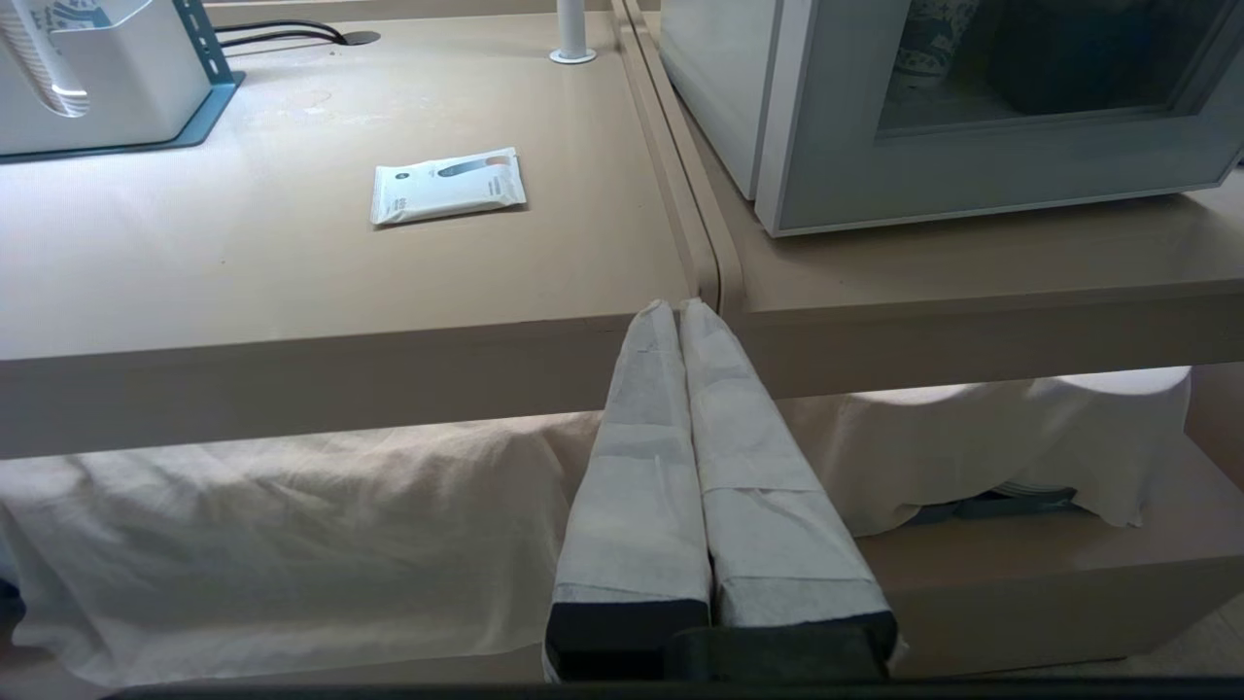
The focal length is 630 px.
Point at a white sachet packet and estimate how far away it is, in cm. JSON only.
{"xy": [472, 183], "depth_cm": 53.5}
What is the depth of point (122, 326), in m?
0.42
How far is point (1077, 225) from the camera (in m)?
0.50
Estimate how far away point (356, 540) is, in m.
0.74
